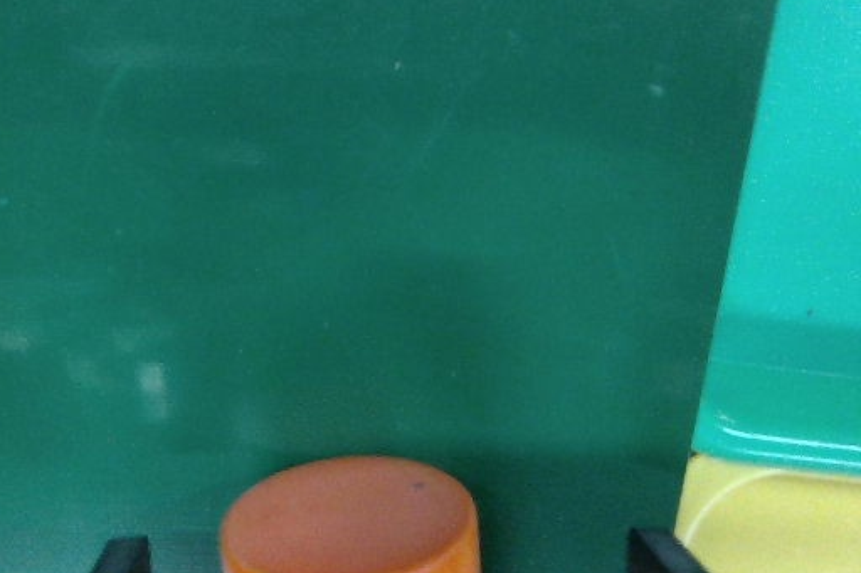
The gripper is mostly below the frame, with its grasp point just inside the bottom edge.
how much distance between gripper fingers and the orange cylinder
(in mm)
31

